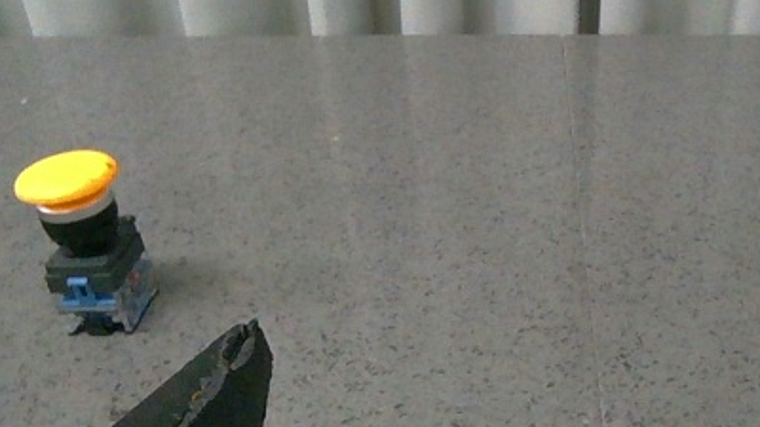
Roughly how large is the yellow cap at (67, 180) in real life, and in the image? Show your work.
Real size ≈ 3.7 cm
Endpoints: (18, 180), (113, 180)
Size in the image = 113 - 18 = 95 px
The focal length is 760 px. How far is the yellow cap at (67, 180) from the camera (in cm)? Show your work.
Depth = focal length * real size / size in the image = 760 * 3.7 / 95 = 29.6 cm
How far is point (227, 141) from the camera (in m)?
0.495
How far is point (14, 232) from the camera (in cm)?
40.7
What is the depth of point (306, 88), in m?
0.565
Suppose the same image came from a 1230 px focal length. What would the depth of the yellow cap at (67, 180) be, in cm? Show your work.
Depth = focal length * real size / size in the image = 1230 * 3.7 / 95 = 47.9 cm
